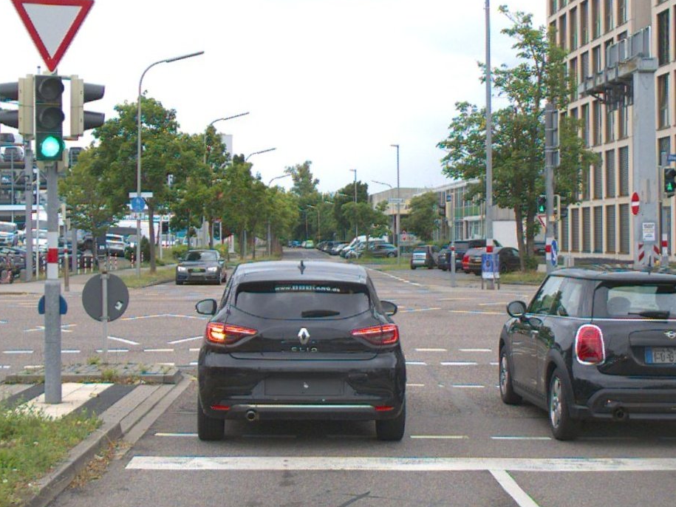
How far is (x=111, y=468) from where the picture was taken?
27.8 feet

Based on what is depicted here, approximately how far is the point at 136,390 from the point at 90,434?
414cm

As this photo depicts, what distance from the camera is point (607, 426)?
34.6 ft

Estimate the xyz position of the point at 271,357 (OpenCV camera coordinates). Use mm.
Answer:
(-506, 753, 9117)

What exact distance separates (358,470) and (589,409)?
2156 millimetres

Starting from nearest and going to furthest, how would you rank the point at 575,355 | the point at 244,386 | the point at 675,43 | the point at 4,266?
1. the point at 244,386
2. the point at 575,355
3. the point at 4,266
4. the point at 675,43

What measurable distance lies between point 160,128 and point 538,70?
58.6 feet

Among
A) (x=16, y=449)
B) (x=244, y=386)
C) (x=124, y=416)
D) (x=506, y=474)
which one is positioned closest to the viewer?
(x=16, y=449)

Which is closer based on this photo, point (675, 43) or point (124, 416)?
point (124, 416)

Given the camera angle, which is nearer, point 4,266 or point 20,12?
point 20,12

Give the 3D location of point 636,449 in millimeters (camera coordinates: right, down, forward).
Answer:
(2337, 1467, 9402)

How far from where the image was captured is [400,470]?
8417 mm

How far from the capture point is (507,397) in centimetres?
1280

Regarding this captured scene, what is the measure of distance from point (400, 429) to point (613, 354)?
1822 mm

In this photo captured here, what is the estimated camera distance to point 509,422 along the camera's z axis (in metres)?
11.0

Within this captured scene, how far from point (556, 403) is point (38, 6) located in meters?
6.17

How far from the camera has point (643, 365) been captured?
937 centimetres

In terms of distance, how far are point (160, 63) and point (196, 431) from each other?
4254 centimetres

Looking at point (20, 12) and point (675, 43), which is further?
point (675, 43)

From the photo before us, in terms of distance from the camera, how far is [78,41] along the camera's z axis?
1194 cm

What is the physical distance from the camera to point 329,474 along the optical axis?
833 centimetres

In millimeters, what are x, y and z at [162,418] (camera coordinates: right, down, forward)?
(-1621, 1453, 11003)

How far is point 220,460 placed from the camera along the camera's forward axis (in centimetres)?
887
